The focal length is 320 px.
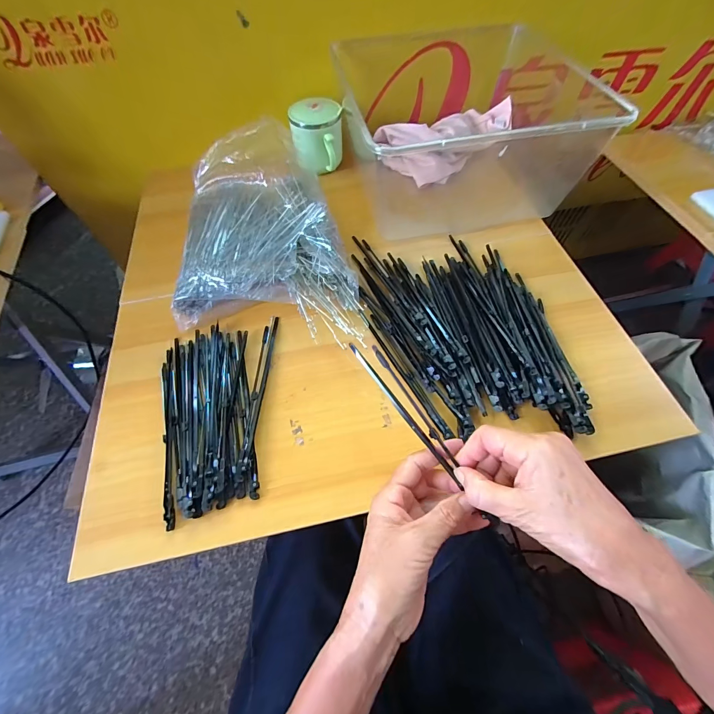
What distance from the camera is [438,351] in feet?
1.145

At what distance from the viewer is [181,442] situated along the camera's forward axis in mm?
318

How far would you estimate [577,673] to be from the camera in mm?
358

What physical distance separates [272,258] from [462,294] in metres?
0.234

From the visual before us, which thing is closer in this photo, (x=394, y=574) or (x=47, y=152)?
(x=394, y=574)

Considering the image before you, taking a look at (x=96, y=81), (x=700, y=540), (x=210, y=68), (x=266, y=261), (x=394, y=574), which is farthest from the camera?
(x=210, y=68)

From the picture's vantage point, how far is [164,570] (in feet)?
2.336

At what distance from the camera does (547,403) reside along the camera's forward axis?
0.318 meters

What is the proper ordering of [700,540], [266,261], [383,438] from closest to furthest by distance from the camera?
[383,438]
[266,261]
[700,540]

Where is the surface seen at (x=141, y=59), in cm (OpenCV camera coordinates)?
(-35.5, -49.1, 53.5)

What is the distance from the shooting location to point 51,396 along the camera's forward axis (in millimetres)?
891

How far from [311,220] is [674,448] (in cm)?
66.5

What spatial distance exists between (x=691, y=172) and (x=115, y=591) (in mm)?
1438

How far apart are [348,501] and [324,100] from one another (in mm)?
545

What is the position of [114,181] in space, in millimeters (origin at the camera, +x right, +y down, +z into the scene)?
(-449, -325, 601)

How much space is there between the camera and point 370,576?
22.1 centimetres

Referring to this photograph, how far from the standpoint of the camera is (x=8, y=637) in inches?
25.55

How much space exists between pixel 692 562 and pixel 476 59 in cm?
77.4

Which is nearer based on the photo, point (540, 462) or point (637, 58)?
point (540, 462)

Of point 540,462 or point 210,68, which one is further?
point 210,68

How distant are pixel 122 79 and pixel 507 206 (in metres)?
0.657

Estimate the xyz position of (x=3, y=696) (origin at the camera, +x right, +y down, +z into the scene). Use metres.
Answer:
(-0.654, 0.628, 0.601)

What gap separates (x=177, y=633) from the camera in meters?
0.657
